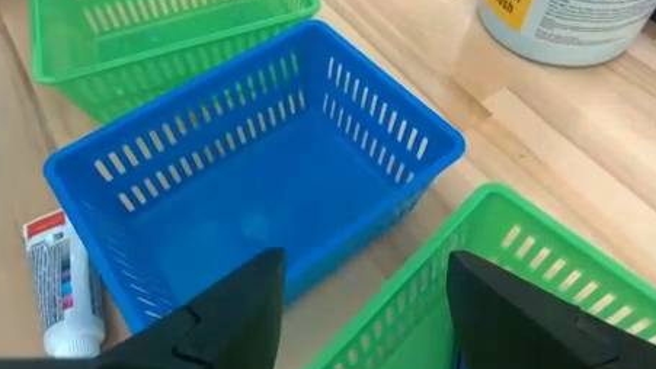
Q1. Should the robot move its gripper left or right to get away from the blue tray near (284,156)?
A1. right

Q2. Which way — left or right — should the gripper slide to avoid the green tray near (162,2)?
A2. right

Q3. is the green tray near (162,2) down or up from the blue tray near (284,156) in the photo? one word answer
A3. up

